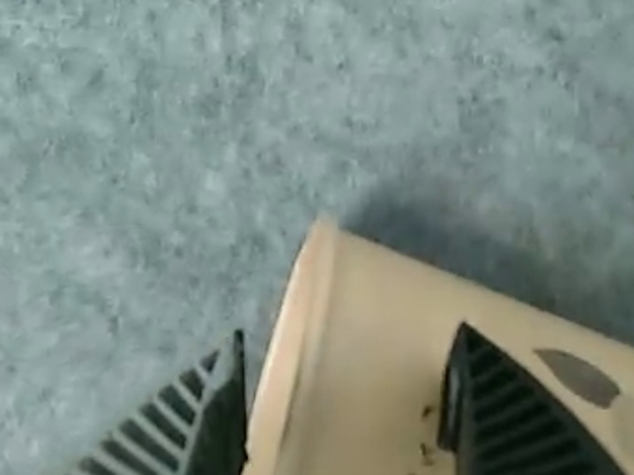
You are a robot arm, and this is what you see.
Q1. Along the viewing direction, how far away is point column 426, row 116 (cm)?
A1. The camera is 18.6 cm from point column 426, row 116.

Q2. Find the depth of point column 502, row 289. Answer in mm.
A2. Around 187 mm.

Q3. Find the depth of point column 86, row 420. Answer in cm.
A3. It's about 19.0 cm away.

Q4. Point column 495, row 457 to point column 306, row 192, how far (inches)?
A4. About 3.7 in.

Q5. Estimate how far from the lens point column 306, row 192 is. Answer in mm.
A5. Roughly 185 mm from the viewpoint.

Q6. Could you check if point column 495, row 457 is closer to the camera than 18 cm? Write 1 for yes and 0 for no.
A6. 1

